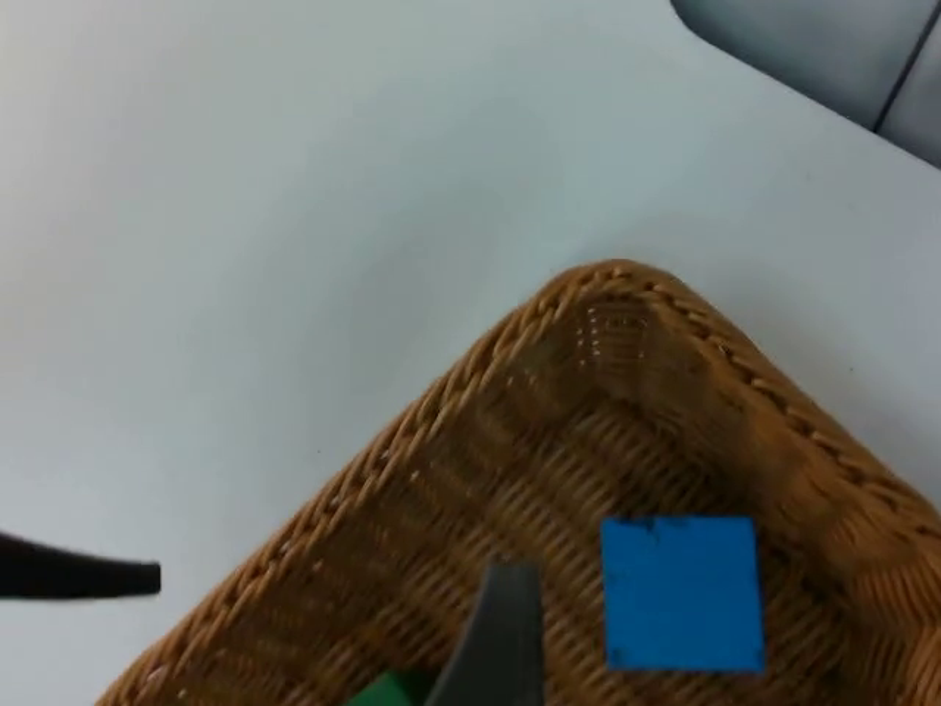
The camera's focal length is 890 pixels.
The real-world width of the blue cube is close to 1.9 inches.
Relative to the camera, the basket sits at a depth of 14.4 inches.
